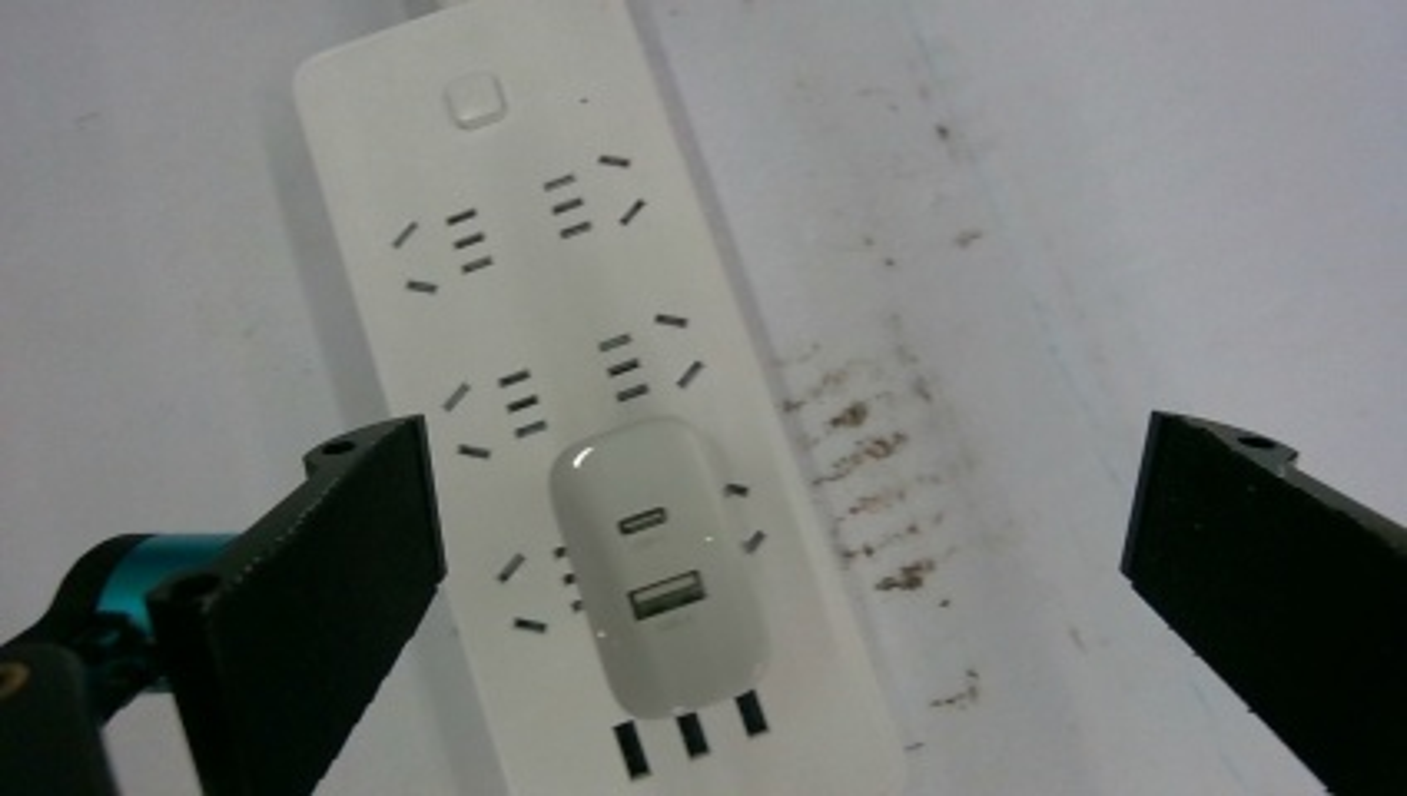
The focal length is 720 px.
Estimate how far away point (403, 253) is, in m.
0.174
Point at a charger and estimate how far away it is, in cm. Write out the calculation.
Position in the image: (665, 565)
Opposite edges: (616, 428), (708, 705)
Size in the image = sqrt((708 - 616)^2 + (705 - 428)^2) = 292 px
True size ≈ 6.6 cm
Depth = focal length * true size / size in the image = 720 * 6.6 / 292 = 16.3 cm
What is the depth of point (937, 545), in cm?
19.2
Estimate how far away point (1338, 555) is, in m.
0.066
